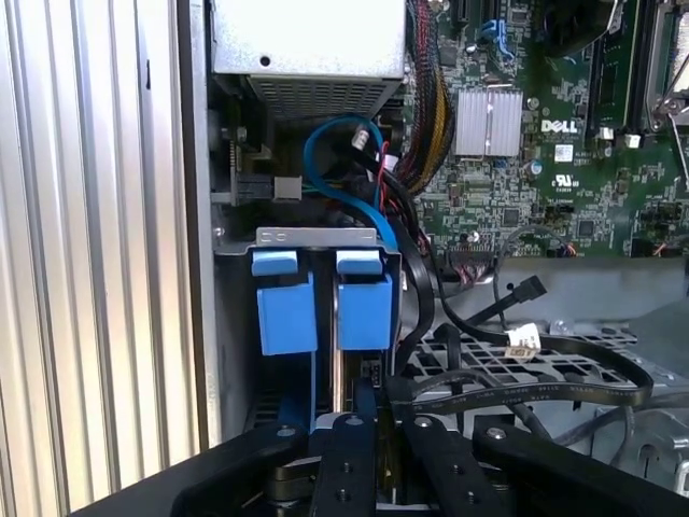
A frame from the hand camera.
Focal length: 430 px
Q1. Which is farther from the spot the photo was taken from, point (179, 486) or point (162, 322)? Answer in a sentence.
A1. Comparing how far point (179, 486) and point (162, 322) are from the camera, the farther is point (162, 322).

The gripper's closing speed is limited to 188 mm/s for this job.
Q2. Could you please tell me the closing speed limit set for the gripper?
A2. The gripper's closing speed is limited to 188 mm/s.

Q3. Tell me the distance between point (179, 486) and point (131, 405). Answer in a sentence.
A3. The distance from point (179, 486) to point (131, 405) is 274 mm.

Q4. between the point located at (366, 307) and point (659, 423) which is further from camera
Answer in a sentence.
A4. Out of the point located at (366, 307) and point (659, 423), the one further from the camera is point (659, 423).

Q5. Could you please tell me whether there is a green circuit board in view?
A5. Yes, a green circuit board is in view.

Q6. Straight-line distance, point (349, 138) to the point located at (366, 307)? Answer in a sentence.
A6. Between point (349, 138) and the point located at (366, 307), the distance is 104 mm.

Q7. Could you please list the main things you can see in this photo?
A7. Circuit board, cables, metal box, blue tabs, ridged metal panel, black gripper

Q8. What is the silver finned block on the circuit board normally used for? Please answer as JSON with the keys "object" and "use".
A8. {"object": "heat sink", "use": "drawing heat away from a chip"}

